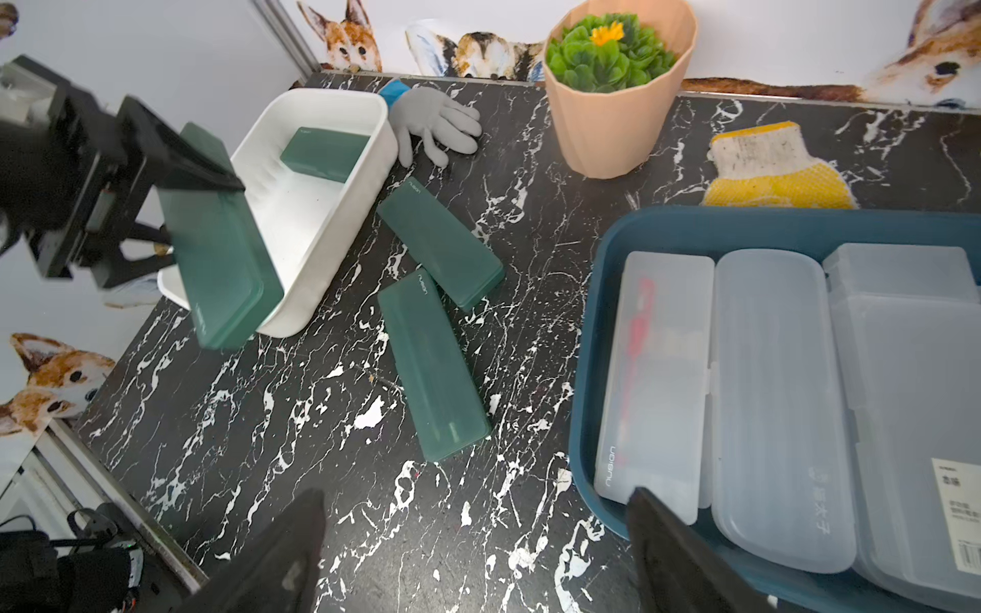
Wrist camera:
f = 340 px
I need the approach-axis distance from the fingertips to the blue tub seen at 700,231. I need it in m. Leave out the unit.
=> 0.234
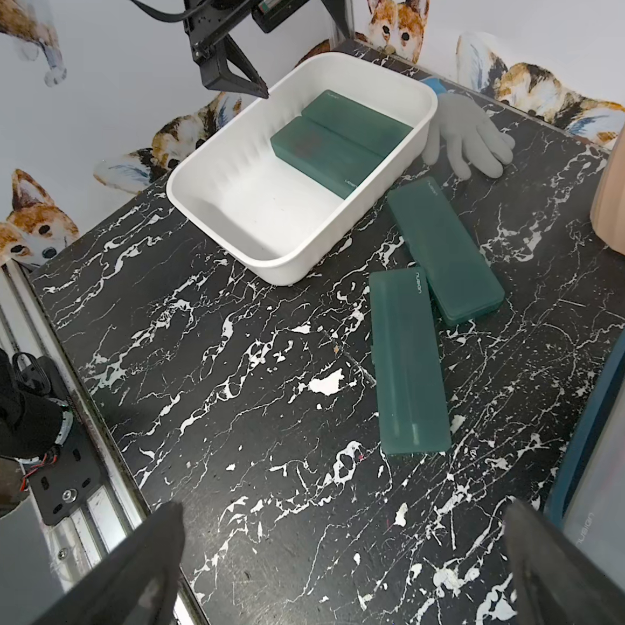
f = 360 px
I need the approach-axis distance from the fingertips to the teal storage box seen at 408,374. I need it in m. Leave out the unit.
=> 0.250
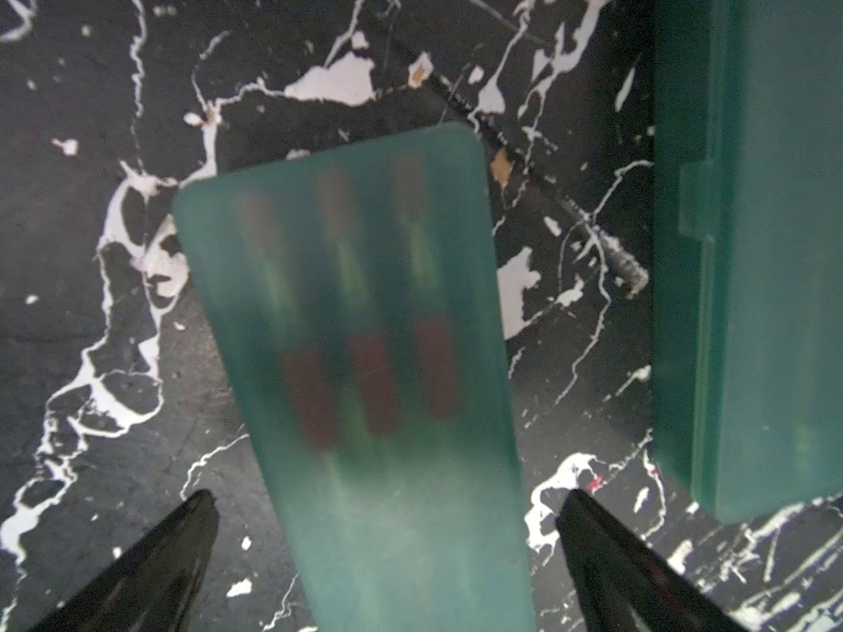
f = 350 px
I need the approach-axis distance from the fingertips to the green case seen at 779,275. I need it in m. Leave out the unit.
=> 0.021
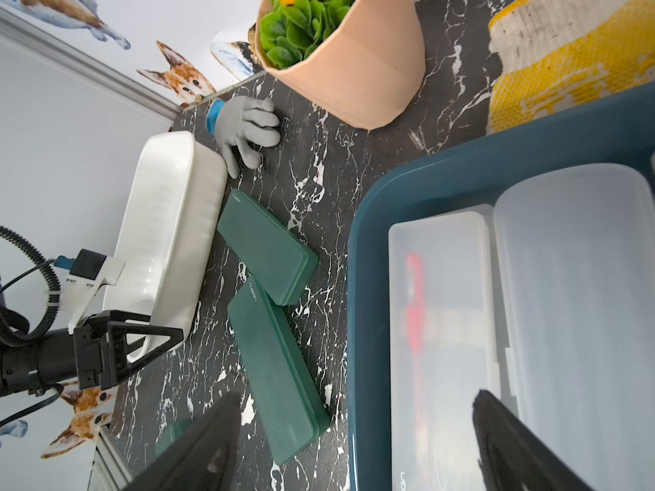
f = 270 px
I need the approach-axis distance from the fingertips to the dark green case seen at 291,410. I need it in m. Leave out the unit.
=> 0.125
